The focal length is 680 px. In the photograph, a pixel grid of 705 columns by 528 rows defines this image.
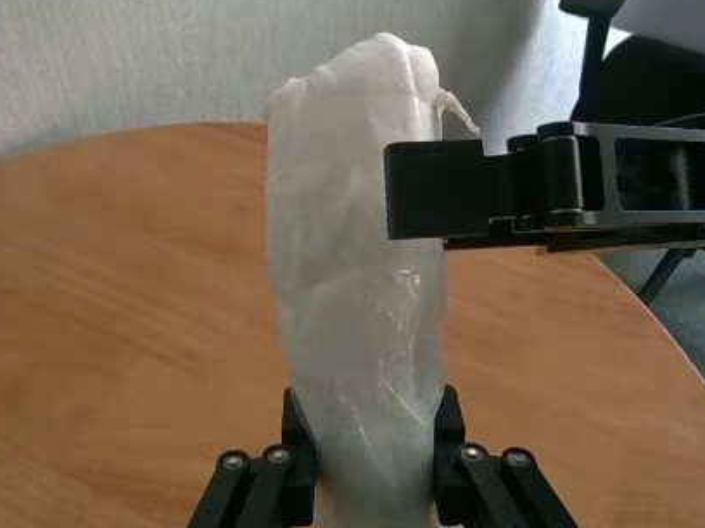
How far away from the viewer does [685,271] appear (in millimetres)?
1526

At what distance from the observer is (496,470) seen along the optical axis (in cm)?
14.6

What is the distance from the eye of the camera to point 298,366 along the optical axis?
16.2 cm

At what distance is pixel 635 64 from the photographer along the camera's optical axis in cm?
118.3

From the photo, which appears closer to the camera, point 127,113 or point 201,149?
point 201,149

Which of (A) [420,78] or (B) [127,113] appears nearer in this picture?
(A) [420,78]

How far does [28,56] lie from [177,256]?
205mm

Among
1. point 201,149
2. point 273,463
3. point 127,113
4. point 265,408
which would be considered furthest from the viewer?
point 127,113

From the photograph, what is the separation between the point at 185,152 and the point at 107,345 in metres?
0.176

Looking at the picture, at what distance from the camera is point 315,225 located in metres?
0.162

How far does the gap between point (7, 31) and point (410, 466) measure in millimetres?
455

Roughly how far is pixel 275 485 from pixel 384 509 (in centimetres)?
2.9

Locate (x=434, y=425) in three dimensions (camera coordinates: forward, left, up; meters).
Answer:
(0.160, -0.019, -0.037)

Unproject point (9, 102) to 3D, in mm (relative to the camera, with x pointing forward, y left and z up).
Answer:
(492, 258, 121)

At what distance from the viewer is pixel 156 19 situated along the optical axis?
562mm

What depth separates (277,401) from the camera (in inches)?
14.37

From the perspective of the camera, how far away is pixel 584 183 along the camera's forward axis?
125mm

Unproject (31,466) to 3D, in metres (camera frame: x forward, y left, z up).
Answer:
(0.338, 0.160, -0.101)

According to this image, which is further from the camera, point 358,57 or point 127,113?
point 127,113

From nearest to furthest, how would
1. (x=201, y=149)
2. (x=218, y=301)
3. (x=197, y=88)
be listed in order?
(x=218, y=301)
(x=201, y=149)
(x=197, y=88)

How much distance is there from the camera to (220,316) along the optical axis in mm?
402

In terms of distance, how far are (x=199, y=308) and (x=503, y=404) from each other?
0.182 metres
